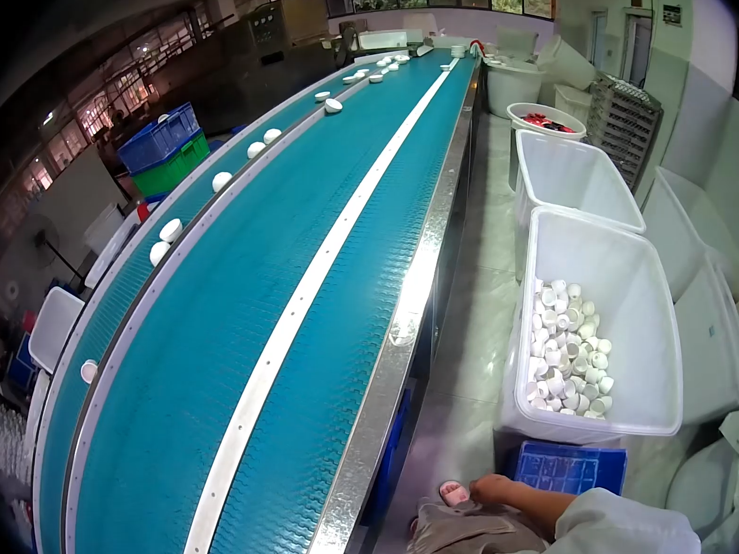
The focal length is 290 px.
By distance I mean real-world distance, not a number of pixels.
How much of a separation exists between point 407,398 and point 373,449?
723 mm

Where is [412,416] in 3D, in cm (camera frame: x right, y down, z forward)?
(16.0, 53.6, 102.2)

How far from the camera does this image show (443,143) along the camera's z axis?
3.392 ft

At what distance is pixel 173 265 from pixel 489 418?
1425 millimetres

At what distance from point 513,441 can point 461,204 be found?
126.8cm

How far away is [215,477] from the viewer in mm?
407

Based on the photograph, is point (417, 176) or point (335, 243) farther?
point (417, 176)

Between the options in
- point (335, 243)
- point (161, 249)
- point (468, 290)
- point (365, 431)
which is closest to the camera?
point (365, 431)

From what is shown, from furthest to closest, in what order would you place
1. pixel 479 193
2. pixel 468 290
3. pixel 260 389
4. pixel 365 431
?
1. pixel 479 193
2. pixel 468 290
3. pixel 260 389
4. pixel 365 431

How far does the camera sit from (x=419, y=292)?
0.555m

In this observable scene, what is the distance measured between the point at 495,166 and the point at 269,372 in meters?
2.794

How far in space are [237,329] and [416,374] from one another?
0.727 metres

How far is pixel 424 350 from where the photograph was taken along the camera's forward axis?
1.121m

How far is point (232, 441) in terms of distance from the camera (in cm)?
45.6

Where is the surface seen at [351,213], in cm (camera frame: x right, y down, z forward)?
(-5.2, -18.1, 81.3)

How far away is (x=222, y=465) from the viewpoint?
0.422 meters

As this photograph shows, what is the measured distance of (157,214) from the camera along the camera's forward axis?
1086 mm

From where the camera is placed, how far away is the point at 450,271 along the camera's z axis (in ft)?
4.669

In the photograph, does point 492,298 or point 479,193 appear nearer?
point 492,298

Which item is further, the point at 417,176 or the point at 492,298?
the point at 492,298

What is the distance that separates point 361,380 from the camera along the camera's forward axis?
50.9 centimetres

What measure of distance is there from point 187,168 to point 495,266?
2.146 m

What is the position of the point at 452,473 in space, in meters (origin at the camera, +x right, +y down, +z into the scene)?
(0.356, 0.863, 1.032)
